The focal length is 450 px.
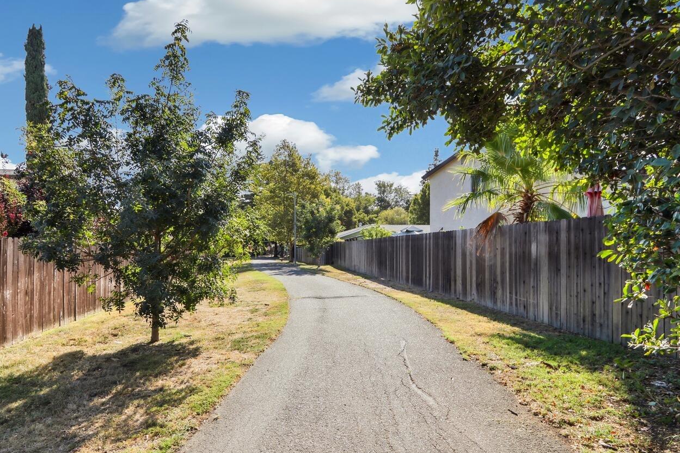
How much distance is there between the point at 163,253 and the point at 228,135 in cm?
210

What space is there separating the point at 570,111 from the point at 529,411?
116 inches

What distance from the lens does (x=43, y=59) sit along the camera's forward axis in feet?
96.3

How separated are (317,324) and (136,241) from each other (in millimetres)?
3968

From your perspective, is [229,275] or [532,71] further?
[229,275]

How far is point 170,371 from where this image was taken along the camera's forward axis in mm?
6283

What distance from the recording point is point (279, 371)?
20.0ft

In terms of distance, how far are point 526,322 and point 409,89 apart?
6.38 meters

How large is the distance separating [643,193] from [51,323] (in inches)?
397

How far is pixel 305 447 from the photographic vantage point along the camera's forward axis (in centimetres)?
395

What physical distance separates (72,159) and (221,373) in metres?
3.75

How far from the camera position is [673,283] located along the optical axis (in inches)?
113

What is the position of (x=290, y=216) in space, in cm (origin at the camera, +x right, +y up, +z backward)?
(-458, 89, -4093)

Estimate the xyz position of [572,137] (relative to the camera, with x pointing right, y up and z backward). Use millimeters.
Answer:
(2058, 792, -4050)

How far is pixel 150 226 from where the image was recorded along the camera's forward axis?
6294 millimetres

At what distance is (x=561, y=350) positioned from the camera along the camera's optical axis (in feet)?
22.0

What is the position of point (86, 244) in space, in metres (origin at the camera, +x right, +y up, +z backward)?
(-3.87, -0.28, -6.69)

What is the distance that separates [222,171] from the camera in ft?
22.5

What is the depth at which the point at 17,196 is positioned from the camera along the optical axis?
792 centimetres

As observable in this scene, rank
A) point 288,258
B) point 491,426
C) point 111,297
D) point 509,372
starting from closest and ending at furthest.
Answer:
point 491,426
point 509,372
point 111,297
point 288,258

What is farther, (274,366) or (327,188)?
(327,188)

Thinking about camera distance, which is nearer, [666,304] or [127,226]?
[666,304]

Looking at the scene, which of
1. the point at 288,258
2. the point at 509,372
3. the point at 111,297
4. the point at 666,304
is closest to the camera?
the point at 666,304
